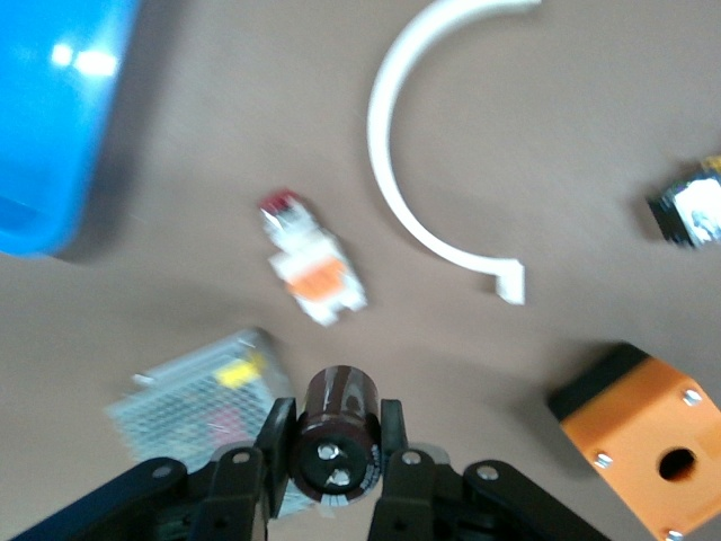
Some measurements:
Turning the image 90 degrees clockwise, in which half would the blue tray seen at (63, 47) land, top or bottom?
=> top
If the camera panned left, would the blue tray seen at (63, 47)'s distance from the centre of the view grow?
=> no
